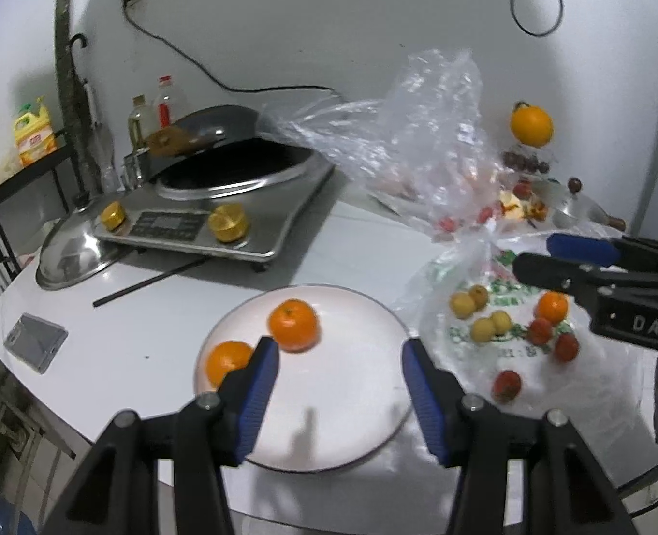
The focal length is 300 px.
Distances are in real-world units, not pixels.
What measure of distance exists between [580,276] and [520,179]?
1.664 feet

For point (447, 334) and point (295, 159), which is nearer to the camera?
point (447, 334)

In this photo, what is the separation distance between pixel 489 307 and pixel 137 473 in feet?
1.10

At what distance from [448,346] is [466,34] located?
2.142 ft

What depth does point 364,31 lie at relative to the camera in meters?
0.50

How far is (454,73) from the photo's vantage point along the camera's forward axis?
0.32 meters

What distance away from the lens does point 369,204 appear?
0.50m

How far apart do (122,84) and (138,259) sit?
67.4cm

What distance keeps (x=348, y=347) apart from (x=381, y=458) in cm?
10.4

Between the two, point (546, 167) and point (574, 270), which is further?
point (546, 167)

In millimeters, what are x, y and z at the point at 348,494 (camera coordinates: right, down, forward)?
(12, 155, 159)

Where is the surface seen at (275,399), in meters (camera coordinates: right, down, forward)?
(-0.043, 0.105, 0.217)

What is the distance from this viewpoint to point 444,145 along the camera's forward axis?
369 millimetres

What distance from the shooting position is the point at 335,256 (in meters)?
0.38

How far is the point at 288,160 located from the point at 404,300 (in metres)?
0.27

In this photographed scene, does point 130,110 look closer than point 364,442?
No

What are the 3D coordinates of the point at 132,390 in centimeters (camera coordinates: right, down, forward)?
(-19.1, 11.7, 22.3)

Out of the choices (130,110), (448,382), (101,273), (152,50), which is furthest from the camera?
(130,110)

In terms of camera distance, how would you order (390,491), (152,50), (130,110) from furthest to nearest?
(130,110) > (152,50) > (390,491)

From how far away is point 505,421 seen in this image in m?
0.07

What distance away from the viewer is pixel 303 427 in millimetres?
197

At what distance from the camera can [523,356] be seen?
0.24 metres

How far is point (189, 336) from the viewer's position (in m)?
0.28
